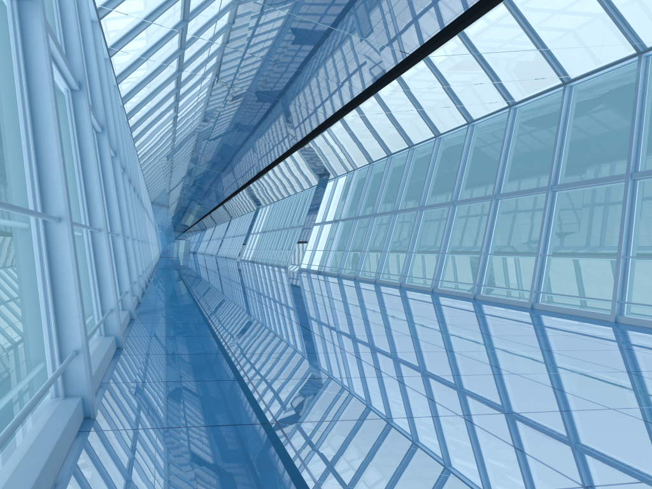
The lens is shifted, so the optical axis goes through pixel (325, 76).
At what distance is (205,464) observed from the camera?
2144 millimetres

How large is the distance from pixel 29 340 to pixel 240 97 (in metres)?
9.48

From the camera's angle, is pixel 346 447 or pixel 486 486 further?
pixel 346 447

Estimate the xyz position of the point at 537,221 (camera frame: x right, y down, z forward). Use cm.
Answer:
(1591, 1088, 4052)

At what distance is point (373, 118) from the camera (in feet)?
39.8

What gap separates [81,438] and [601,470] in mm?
2228

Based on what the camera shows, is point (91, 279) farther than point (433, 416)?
Yes

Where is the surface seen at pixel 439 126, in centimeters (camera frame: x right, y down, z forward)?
(312, 138, 1490)

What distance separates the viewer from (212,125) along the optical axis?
14521mm

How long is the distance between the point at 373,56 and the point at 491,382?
16.2 ft

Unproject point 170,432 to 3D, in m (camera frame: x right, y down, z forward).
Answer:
(-0.72, 1.65, 2.50)

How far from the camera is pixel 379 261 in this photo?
17.4 m

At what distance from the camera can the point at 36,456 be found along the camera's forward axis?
191 cm

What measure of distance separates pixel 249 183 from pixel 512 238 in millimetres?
23453

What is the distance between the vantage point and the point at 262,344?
4935mm

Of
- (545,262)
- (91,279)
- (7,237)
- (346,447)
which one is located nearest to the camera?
(346,447)

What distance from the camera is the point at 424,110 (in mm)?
12112

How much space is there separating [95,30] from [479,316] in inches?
302

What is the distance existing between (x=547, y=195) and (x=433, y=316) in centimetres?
411

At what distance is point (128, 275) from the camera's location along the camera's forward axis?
6.43 metres

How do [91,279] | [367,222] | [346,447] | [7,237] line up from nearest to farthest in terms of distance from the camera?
[346,447] < [7,237] < [367,222] < [91,279]

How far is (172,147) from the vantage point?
752 inches

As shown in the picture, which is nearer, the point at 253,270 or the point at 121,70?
the point at 121,70
